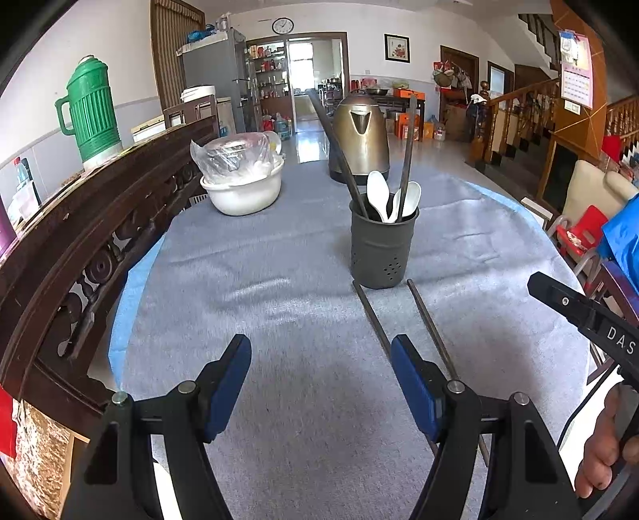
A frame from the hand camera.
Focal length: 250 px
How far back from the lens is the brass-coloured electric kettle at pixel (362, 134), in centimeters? I'd estimate 48.1 centimeters.
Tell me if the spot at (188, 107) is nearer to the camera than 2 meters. yes
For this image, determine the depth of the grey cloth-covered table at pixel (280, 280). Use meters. Close to 0.333 meters.
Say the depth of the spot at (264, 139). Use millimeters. 418 millimeters, roughly.
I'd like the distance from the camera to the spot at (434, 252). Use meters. It's roughly 0.359 meters from the lens.
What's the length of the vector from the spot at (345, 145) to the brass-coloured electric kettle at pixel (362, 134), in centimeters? Roughly 4.8 centimeters in a straight line.
